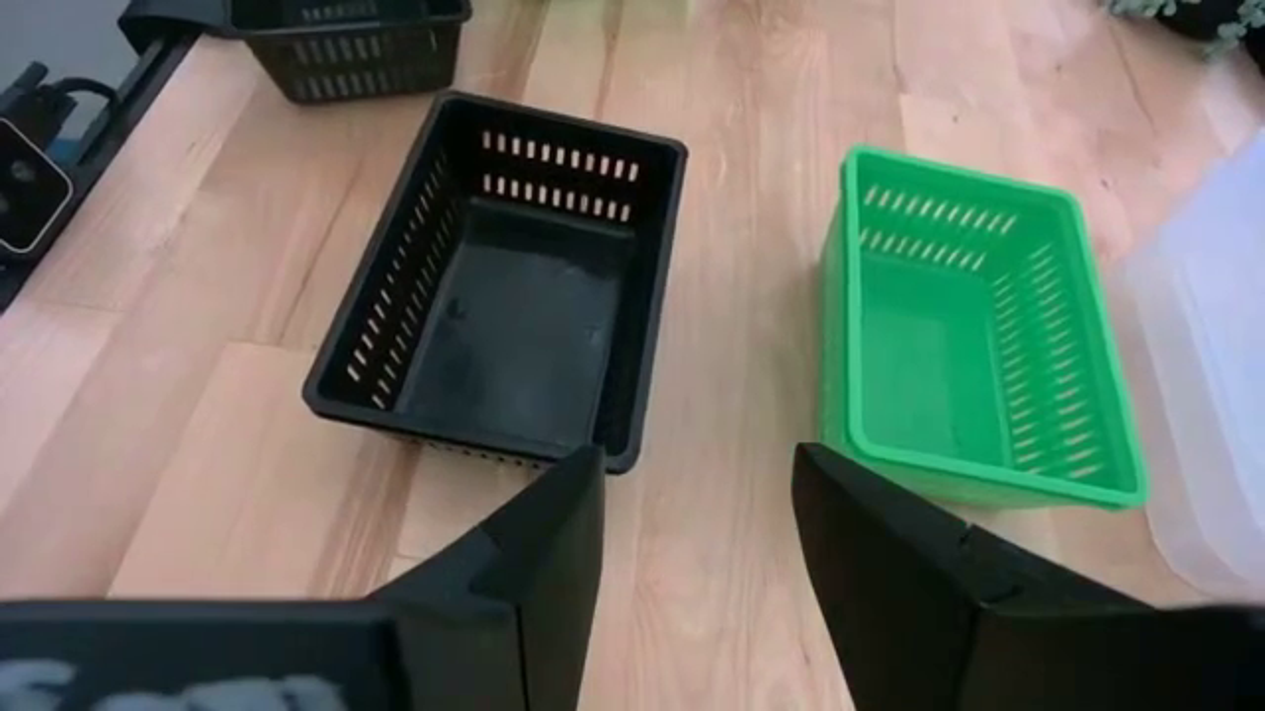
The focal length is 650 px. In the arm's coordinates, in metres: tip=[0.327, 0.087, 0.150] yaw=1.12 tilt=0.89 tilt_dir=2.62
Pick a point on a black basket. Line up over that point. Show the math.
Black basket: at (485, 354)
Spot straight below the gripper: (632, 613)
Error right in the picture ≈ -0.065 m
Error up in the picture ≈ 0.105 m
Picture right, in the arm's axes = (cos(yaw), sin(yaw)) = (cos(1.12), sin(1.12)) = (0.436, 0.900)
Picture up, in the arm's axes = (-sin(yaw), cos(yaw)) = (-0.900, 0.436)
Move = error right · picture right + error up · picture up = -0.065 · (0.436, 0.900) + 0.105 · (-0.900, 0.436) = (-0.123, -0.013) m
New position = tip + move = (0.327, 0.087) + (-0.123, -0.013) = (0.204, 0.074) m
Distance to move = √((-0.123)² + (-0.013)²) = 0.124 m
Lined up before moving (within 0.02 m)? 0.124 ≥ 0.02, so no
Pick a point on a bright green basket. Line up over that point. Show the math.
Bright green basket: at (977, 397)
Spot straight below the gripper: (632, 613)
Error right in the picture ≈ 0.164 m
Error up in the picture ≈ 0.098 m
Picture right, in the arm's axes = (cos(yaw), sin(yaw)) = (cos(1.12), sin(1.12)) = (0.436, 0.900)
Picture up, in the arm's axes = (-sin(yaw), cos(yaw)) = (-0.900, 0.436)
Move = error right · picture right + error up · picture up = 0.164 · (0.436, 0.900) + 0.098 · (-0.900, 0.436) = (-0.017, 0.190) m
New position = tip + move = (0.327, 0.087) + (-0.017, 0.190) = (0.310, 0.277) m
Distance to move = √((-0.017)² + 0.190²) = 0.191 m
Lined up before moving (within 0.02 m)? 0.191 ≥ 0.02, so no
